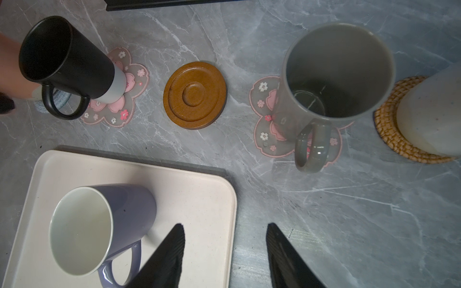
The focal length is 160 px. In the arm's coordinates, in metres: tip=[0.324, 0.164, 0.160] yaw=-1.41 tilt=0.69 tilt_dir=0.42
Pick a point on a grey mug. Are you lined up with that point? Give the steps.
Grey mug: pixel (334, 74)
Where the gripper would land, going straight down: (244, 196)
Gap right in the image ≈ 0.110 m
Gap up in the image ≈ 0.131 m
Image right, in the arm's axes = (cos(yaw), sin(yaw)) = (cos(-1.41), sin(-1.41)) = (0.160, -0.987)
Image up, in the arm's axes = (-sin(yaw), cos(yaw)) = (0.987, 0.160)
Move = gap right · image right + gap up · image up = 0.110 · (0.160, -0.987) + 0.131 · (0.987, 0.160) = (0.147, -0.088) m
Goal = tip + move = (0.324, 0.164) + (0.147, -0.088) = (0.471, 0.076) m
Length of the move = √(0.147² + (-0.088)²) = 0.171 m
Lined up (within 0.02 m)? 0.171 ≥ 0.02, so no
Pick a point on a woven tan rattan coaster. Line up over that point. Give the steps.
Woven tan rattan coaster: pixel (389, 129)
Where the gripper would land, going straight down: (244, 196)
Gap right in the image ≈ 0.192 m
Gap up in the image ≈ 0.081 m
Image right, in the arm's axes = (cos(yaw), sin(yaw)) = (cos(-1.41), sin(-1.41)) = (0.160, -0.987)
Image up, in the arm's axes = (-sin(yaw), cos(yaw)) = (0.987, 0.160)
Move = gap right · image right + gap up · image up = 0.192 · (0.160, -0.987) + 0.081 · (0.987, 0.160) = (0.111, -0.177) m
Goal = tip + move = (0.324, 0.164) + (0.111, -0.177) = (0.435, -0.013) m
Length of the move = √(0.111² + (-0.177)²) = 0.209 m
Lined up to begin with (within 0.02 m)? 0.209 ≥ 0.02, so no
